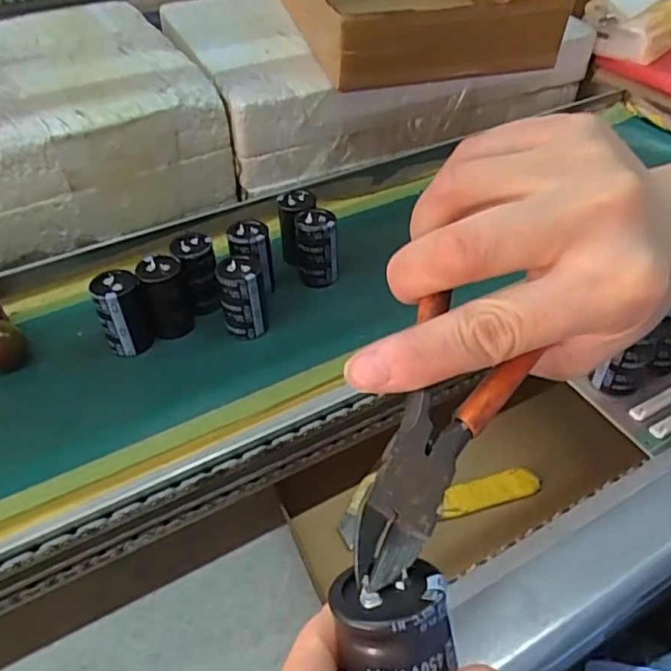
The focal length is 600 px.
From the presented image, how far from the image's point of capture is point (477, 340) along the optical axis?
0.171 m

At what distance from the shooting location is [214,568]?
16.00 inches

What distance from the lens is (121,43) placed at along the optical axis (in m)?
0.627

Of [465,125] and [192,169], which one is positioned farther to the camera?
[465,125]

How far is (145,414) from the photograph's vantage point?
14.07 inches

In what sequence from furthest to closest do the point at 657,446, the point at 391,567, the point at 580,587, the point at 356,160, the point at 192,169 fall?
1. the point at 356,160
2. the point at 192,169
3. the point at 657,446
4. the point at 580,587
5. the point at 391,567

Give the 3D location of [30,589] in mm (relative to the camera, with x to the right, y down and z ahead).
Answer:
(-167, 139, 330)

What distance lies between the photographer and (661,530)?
30.5 centimetres

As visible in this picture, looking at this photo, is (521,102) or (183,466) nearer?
(183,466)

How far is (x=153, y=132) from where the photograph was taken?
0.540 m

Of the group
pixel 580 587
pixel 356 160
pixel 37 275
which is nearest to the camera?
pixel 580 587

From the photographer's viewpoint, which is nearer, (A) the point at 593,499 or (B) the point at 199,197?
(A) the point at 593,499

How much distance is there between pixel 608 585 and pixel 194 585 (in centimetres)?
25.4

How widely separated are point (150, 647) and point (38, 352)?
204 millimetres

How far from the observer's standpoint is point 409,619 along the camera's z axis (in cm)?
14.1

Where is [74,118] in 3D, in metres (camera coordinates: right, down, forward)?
(-0.229, -0.191, 0.516)

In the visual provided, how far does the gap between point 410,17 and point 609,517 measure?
0.454 m

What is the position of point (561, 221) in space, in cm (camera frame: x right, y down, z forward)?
(6.4, -3.3, 16.9)

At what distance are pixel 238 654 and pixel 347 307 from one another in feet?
0.775

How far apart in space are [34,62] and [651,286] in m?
0.631

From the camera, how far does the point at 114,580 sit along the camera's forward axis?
40.3 centimetres

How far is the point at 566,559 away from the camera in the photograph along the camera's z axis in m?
0.297

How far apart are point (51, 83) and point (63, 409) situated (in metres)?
0.355
